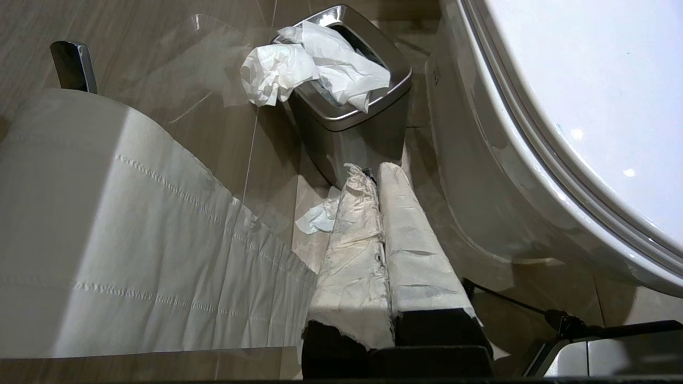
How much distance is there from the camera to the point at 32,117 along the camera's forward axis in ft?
0.434

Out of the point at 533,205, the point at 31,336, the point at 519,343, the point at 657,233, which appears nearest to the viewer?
the point at 31,336

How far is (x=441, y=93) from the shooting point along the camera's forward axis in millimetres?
767

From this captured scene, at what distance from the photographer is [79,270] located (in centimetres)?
12.5

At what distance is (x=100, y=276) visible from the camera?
0.429ft

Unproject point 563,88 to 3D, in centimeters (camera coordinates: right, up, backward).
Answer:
(20.4, 10.1, -31.6)

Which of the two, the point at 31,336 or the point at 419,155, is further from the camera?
the point at 419,155

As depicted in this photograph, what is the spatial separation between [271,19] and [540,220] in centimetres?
51.1

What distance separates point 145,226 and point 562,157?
1.052 ft

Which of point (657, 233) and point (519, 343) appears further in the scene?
point (519, 343)

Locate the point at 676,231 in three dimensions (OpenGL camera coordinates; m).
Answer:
(0.258, -0.025, -0.264)

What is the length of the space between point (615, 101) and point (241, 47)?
1.405 feet

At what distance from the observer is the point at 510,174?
0.376 meters

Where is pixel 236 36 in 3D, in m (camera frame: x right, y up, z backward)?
(-0.136, 0.210, -0.446)

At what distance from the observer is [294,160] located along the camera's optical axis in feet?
2.632

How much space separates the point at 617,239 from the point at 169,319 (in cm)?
34.3

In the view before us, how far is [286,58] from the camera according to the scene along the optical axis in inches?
21.88

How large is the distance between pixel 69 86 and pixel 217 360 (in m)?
0.372

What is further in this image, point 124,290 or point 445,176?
point 445,176

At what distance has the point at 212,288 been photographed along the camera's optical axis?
0.217 metres

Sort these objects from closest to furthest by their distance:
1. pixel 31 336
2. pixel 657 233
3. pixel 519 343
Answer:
pixel 31 336 → pixel 657 233 → pixel 519 343

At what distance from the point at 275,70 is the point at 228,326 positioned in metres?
0.423

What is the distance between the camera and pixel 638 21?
338 mm
